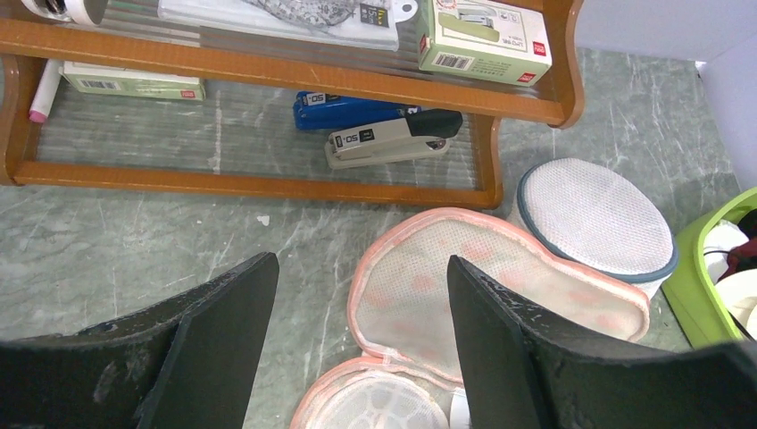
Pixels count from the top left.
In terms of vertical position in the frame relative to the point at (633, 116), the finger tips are further down.
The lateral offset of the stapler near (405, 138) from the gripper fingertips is 3.4 cm to the right.
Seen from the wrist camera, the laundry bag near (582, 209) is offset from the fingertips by 21.9 cm to the right.
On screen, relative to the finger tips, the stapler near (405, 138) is higher.
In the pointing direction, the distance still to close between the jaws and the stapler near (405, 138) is 24.3 cm.
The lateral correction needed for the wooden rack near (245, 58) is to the left.
